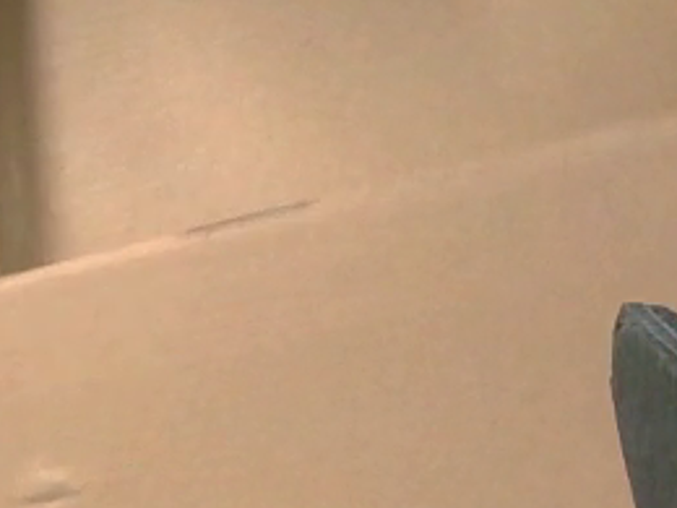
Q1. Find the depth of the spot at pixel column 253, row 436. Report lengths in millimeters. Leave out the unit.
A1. 241

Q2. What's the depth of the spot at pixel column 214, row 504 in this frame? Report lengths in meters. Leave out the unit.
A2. 0.240

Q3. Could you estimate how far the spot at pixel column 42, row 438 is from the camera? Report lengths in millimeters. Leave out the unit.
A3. 251

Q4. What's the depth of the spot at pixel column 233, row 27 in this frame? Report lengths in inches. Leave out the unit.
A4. 14.8

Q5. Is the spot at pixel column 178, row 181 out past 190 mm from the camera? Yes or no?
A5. yes

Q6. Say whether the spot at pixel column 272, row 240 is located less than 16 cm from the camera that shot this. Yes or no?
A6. no

